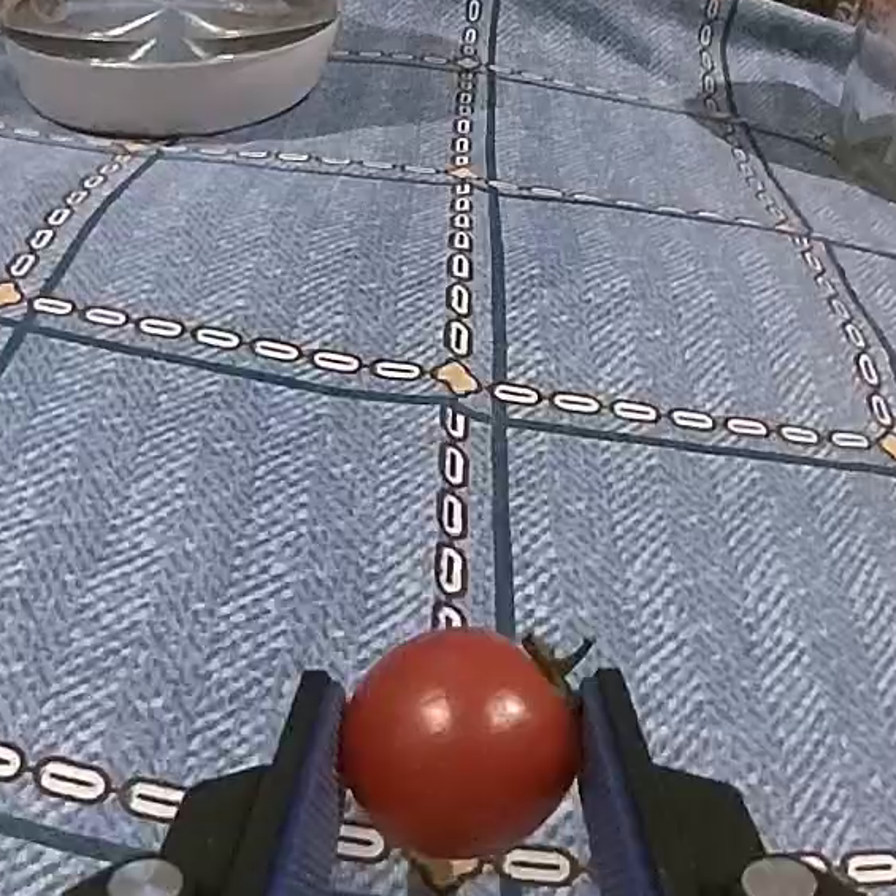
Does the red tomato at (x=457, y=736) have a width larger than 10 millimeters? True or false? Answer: True.
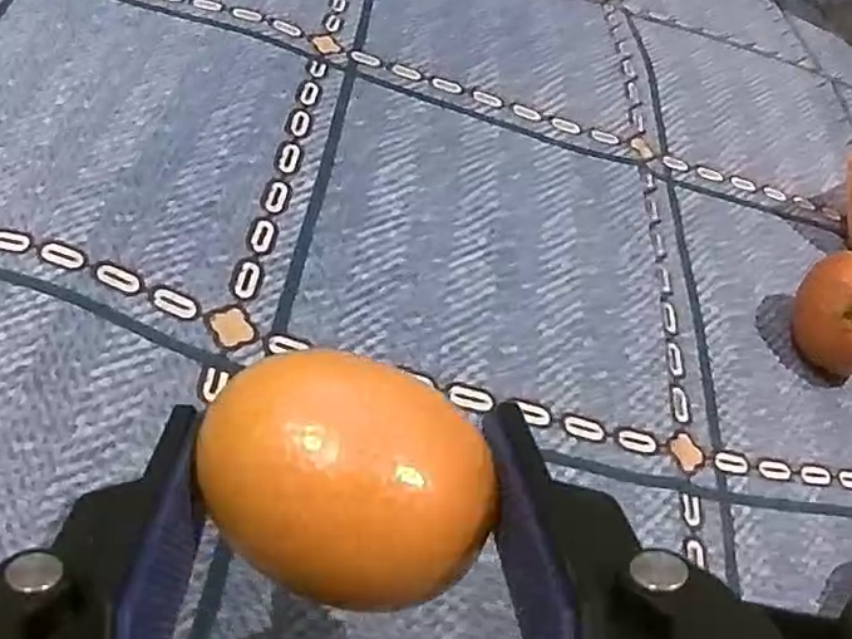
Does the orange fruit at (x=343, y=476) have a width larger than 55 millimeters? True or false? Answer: False.
